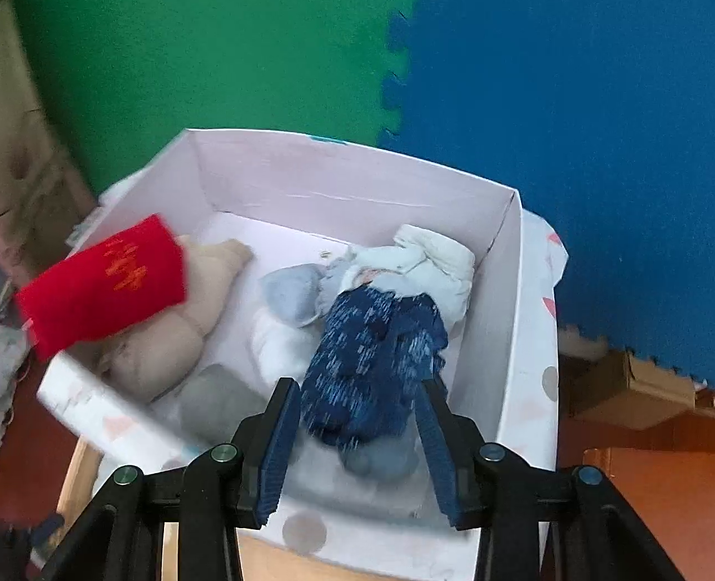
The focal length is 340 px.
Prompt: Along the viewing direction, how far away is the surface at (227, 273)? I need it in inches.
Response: 10.2 in.

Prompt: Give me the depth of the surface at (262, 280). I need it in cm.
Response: 22.8 cm.

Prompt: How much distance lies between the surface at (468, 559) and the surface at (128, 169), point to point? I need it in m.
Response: 0.748 m.

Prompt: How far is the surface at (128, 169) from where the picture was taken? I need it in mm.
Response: 518 mm.

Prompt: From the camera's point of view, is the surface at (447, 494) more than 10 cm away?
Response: No.

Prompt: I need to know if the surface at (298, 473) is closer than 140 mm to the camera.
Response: No.

